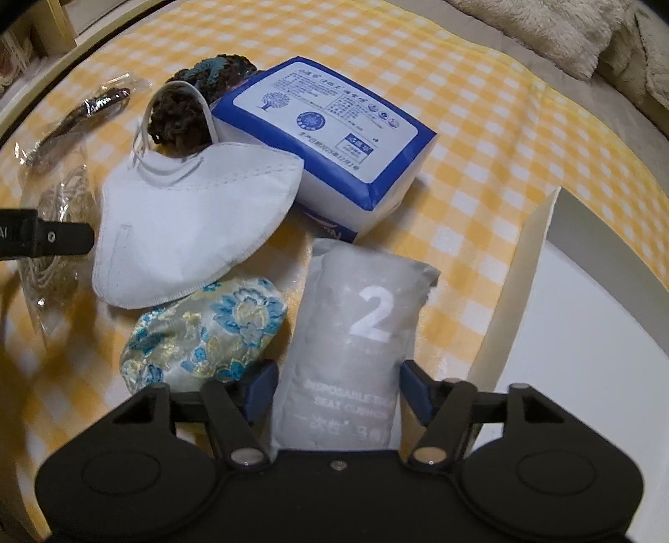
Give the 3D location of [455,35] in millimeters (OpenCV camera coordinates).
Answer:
(168, -376, 321)

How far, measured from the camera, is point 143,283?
5.24 inches

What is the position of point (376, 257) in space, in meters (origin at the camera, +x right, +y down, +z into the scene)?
(0.019, -0.018, 0.171)

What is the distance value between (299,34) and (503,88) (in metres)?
0.25

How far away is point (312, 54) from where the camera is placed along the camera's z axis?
0.26 m

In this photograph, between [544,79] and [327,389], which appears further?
[544,79]

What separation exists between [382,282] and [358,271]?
1.4 centimetres

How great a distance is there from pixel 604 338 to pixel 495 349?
0.457 feet

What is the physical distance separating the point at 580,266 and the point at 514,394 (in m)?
0.20

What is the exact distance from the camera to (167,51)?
231 mm

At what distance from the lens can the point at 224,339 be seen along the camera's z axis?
0.12 m

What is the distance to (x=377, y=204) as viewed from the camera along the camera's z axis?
150mm

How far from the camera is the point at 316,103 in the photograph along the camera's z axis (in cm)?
15.7

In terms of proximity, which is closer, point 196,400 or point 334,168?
point 196,400

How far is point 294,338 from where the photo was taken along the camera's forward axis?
0.534 ft

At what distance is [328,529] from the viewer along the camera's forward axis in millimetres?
38

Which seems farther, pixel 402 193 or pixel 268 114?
pixel 402 193

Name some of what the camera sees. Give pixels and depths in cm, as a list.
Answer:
- white face mask (187, 226): 14.7 cm
- white tray (584, 333): 18.3 cm
- floral brocade pouch (205, 333): 12.0 cm
- blue tissue pack (325, 141): 15.1 cm
